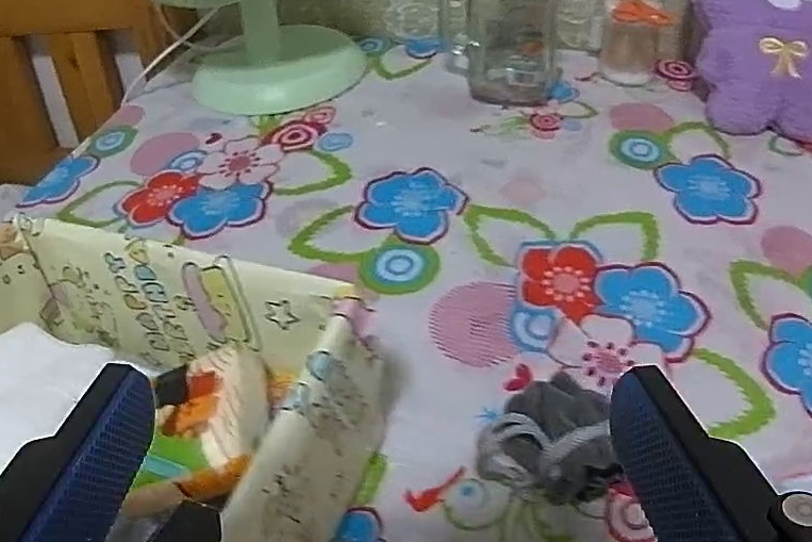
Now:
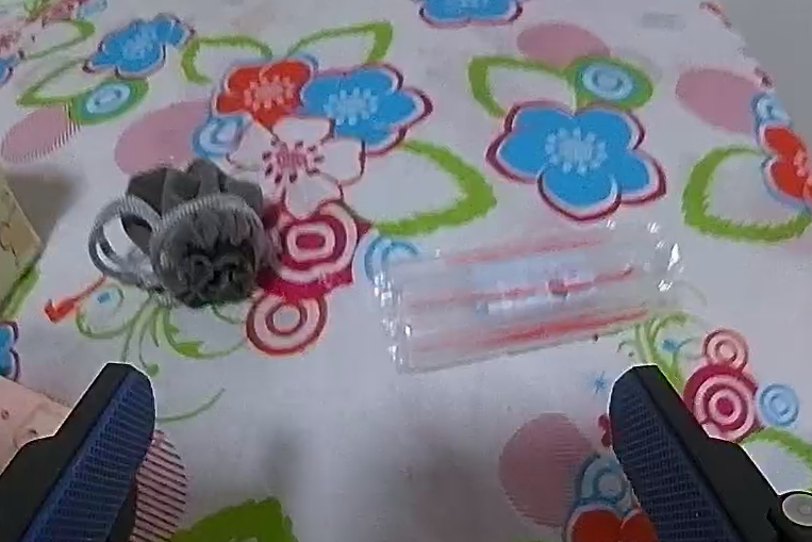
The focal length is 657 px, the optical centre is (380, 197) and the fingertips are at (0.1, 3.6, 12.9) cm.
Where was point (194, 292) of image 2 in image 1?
[567, 496]
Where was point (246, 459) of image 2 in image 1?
out of view
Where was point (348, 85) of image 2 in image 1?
[636, 284]
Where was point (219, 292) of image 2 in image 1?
[589, 495]
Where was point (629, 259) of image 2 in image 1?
out of view
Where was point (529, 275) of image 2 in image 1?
out of view
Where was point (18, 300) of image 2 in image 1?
[372, 487]
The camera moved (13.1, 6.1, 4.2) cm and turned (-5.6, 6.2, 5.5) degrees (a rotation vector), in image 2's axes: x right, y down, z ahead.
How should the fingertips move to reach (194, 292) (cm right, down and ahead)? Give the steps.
In image 1: (567, 496)
Lens distortion: too large to triangulate
Depth by eye ≈ 22.5 cm
Right of the camera ≈ -6.6 cm
Down from the camera ≈ 3.4 cm
From the fingertips = (right, down, depth) - fingertips = (-6.6, 3.4, 22.5) - (0.1, 3.6, 12.9) = (-6.7, -0.2, 9.6) cm
Between the fingers? no
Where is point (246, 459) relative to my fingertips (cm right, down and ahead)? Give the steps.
In image 1: out of view, so can't triangulate
Depth by eye ≈ 19.2 cm
Right of the camera ≈ -4.2 cm
Down from the camera ≈ 8.2 cm
From the fingertips = (right, down, depth) - fingertips = (-4.2, 8.2, 19.2) - (0.1, 3.6, 12.9) = (-4.3, 4.6, 6.3) cm
Between the fingers? no
